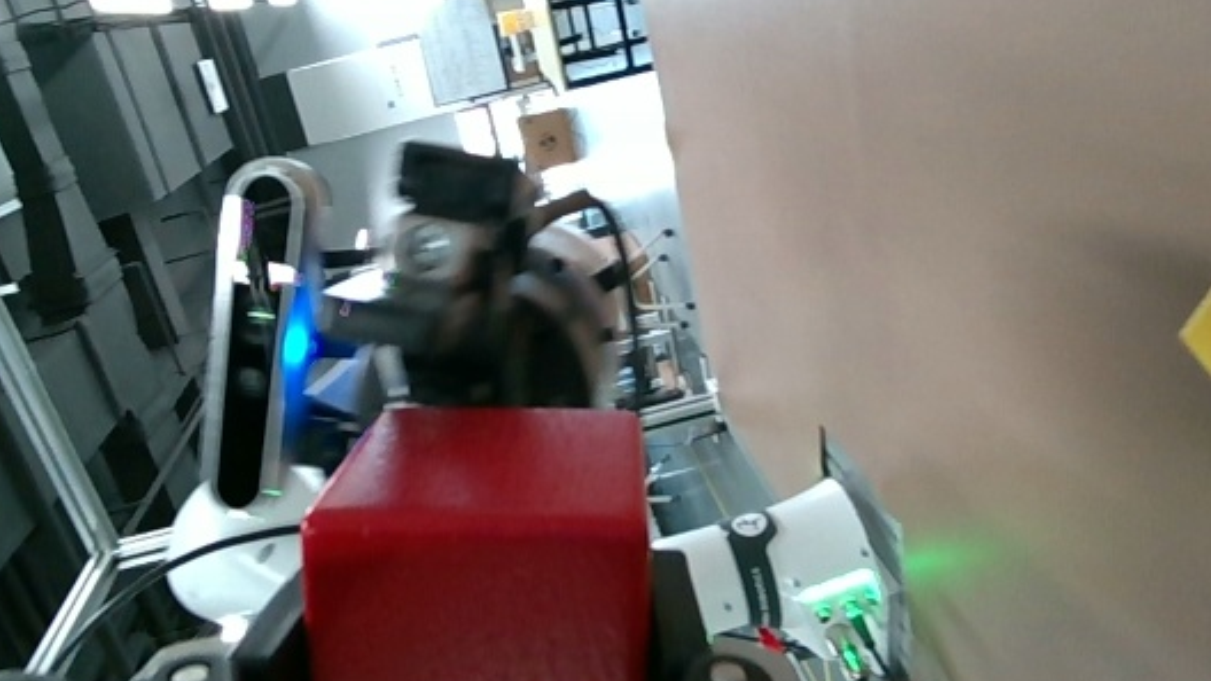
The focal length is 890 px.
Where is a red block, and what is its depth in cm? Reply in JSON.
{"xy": [478, 539], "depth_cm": 12.5}
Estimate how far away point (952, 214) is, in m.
0.586
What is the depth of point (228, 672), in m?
0.114
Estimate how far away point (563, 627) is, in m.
0.126
